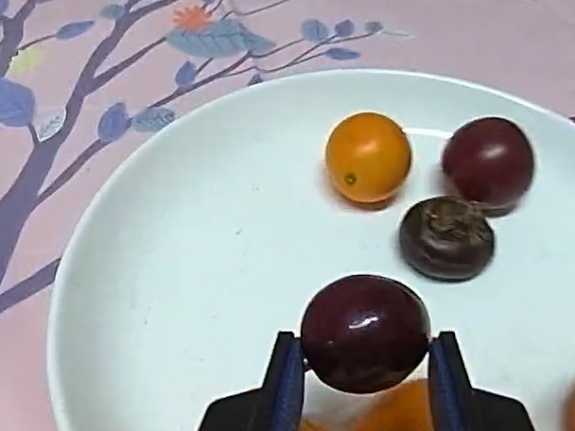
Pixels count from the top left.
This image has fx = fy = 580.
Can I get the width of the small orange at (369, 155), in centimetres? 3.7 centimetres
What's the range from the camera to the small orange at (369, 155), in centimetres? 23.4 centimetres
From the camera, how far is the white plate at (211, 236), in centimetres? 22.8 centimetres
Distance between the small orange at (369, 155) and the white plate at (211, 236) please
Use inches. 2.8 inches
